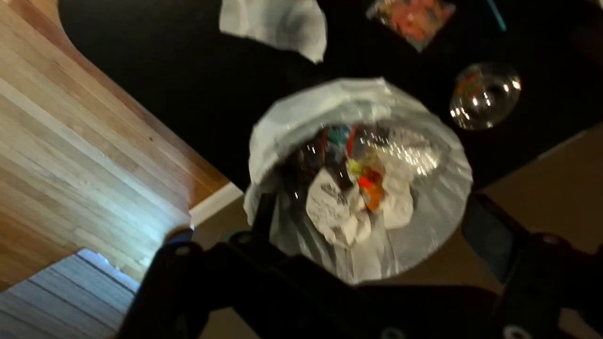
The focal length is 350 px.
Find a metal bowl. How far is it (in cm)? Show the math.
Location: (485, 96)
Endpoints: (476, 130), (494, 62)
Apparent size = √((494 - 476)² + (130 - 62)²) = 70 px
Physical size ≈ 12.3 cm
Depth = focal length · physical size / apparent size = 350 · 12.3 / 70 = 61.5 cm
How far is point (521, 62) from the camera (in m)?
0.629
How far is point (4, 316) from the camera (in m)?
2.038
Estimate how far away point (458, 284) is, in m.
0.702
